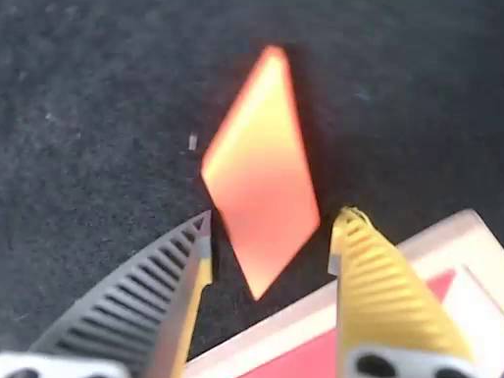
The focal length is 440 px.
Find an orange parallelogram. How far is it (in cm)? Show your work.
Position in the image: (259, 174)
Endpoints: (205, 184), (308, 163)
Apparent size = √((308 - 205)² + (184 - 163)²) = 105 px
True size ≈ 2.6 cm
Distance from the camera = focal length · true size / apparent size = 440 · 2.6 / 105 = 10.9 cm
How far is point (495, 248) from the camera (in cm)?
12.3
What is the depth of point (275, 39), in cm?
9.8
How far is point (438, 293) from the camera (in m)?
0.132
